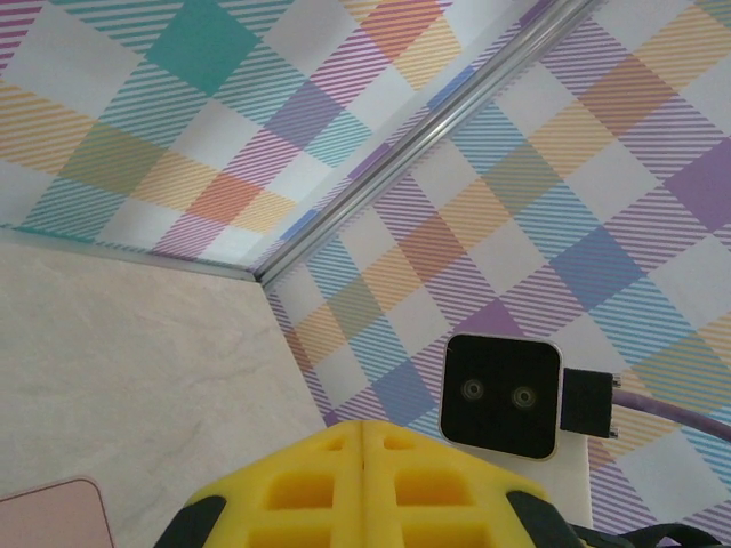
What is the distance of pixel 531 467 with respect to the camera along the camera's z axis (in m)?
0.157

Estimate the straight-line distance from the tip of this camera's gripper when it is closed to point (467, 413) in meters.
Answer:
0.086

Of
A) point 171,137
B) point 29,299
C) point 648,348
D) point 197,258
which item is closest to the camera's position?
point 29,299

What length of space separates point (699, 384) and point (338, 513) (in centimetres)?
65.6

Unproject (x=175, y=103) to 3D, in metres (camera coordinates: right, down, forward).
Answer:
(-0.207, -0.194, 0.502)

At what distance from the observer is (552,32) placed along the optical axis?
67.2 centimetres

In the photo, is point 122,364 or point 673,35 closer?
point 122,364

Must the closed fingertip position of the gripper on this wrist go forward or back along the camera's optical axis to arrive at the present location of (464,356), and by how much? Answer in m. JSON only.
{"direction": "forward", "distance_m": 0.078}

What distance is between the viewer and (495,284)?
68.8cm

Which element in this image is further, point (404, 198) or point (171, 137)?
point (404, 198)

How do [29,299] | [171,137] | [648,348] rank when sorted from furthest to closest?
[648,348], [171,137], [29,299]

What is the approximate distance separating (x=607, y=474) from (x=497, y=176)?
45.0cm

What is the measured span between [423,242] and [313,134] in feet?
0.828

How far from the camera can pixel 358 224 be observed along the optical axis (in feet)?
2.702

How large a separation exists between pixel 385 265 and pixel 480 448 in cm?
62.8

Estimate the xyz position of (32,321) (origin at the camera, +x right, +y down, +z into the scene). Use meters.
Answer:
(-0.338, 0.048, 0.460)

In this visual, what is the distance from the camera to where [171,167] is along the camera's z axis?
1.878 ft

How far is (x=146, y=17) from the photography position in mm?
416

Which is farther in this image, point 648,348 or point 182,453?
point 648,348

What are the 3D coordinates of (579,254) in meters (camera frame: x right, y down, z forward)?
(0.314, -0.030, 0.634)

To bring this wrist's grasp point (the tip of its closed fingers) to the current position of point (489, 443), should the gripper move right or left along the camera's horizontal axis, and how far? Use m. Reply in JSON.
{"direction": "right", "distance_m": 0.047}

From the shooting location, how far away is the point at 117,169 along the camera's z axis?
53.5 cm

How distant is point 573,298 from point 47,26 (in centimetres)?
67.1

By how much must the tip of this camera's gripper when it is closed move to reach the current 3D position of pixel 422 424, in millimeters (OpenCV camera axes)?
(100, 202, 622)

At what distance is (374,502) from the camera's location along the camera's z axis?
0.199ft

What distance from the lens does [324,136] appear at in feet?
2.197

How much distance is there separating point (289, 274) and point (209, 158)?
0.334 metres
